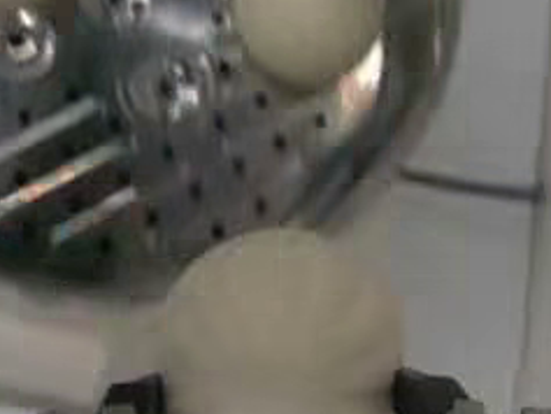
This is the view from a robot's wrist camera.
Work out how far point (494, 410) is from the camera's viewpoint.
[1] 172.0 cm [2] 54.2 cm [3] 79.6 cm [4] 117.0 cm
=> 2
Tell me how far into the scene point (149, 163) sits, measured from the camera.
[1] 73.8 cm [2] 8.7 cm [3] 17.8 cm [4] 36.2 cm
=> 4
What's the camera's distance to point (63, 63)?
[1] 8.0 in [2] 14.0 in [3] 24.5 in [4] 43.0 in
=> 2
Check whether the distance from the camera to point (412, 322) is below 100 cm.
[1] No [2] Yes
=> 2
